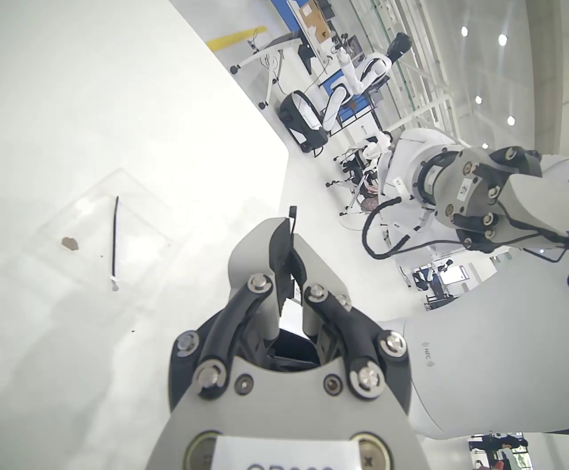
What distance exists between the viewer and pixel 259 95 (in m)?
2.362

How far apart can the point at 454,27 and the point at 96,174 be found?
660.6 cm

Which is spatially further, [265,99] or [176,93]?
[265,99]

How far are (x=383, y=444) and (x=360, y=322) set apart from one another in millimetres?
34

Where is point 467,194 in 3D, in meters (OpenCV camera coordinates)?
(0.154, -0.035, 0.178)

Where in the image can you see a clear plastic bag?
(137, 214)

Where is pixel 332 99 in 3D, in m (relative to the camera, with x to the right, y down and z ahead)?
(0.497, -1.602, 2.468)

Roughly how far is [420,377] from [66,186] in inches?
21.05

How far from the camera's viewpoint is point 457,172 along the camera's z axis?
0.195 meters

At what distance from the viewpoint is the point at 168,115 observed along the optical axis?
1.077ft

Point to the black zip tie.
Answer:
(292, 214)

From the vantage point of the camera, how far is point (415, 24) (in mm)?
4151

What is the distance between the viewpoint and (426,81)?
485.5 cm

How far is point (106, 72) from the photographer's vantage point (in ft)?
0.862

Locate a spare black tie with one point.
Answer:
(114,240)

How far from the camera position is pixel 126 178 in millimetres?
242

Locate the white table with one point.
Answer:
[134,88]

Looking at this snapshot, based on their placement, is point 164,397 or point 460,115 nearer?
point 164,397

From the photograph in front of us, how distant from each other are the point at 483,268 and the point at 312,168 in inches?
170.74

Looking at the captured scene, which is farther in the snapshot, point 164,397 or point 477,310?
point 477,310

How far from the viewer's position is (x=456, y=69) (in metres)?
4.485
